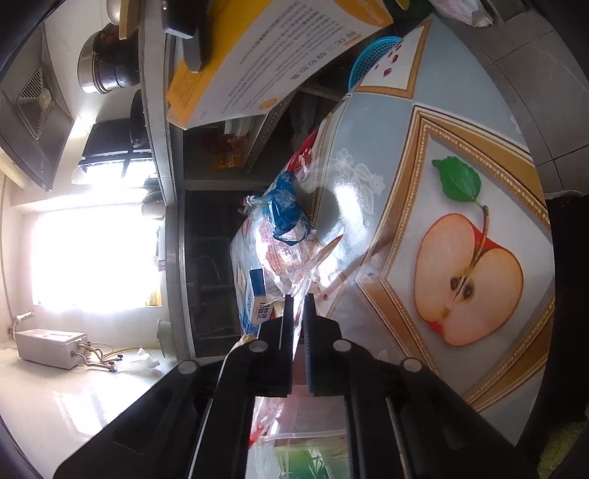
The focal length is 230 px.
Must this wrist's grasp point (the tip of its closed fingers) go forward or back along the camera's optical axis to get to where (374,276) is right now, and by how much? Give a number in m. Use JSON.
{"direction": "forward", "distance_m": 0.020}

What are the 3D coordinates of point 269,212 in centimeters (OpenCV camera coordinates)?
(-2.6, -3.6, 22.5)

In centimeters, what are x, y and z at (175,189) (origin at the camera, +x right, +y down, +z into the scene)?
(-59.2, -28.8, 98.3)

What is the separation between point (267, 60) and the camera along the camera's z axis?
7.4 centimetres

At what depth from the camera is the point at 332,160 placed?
17.9cm

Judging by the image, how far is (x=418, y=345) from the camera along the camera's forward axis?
0.11m

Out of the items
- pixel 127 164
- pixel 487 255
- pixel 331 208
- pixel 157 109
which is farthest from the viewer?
pixel 127 164

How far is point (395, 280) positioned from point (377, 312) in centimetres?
3.0

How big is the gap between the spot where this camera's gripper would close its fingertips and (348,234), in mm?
77

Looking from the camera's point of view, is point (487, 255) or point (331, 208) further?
point (331, 208)

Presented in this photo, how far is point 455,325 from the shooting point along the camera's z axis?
3.58 inches

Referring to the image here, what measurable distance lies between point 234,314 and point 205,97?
1706mm

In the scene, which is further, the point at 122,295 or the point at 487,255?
the point at 122,295

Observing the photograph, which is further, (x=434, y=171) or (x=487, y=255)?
(x=434, y=171)

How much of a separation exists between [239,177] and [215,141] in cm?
25.1

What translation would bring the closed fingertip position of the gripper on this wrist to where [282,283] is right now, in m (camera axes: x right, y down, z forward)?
(-0.014, 0.006, 0.126)

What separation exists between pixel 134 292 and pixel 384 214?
1911mm

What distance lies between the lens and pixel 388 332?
5.39 inches

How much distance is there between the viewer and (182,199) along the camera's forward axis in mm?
1173

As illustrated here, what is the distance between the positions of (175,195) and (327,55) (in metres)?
1.16

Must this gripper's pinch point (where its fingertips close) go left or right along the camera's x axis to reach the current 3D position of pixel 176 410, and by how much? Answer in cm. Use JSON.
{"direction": "left", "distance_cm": 3.3}

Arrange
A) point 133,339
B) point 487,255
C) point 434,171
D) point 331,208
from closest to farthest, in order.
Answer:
point 487,255 → point 434,171 → point 331,208 → point 133,339

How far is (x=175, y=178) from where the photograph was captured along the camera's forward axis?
0.90m

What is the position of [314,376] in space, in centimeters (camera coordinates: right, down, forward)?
(0.7, 4.5, 7.1)

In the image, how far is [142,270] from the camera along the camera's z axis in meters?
1.50

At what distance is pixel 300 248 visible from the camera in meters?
0.25

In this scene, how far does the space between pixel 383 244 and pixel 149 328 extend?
1.85 meters
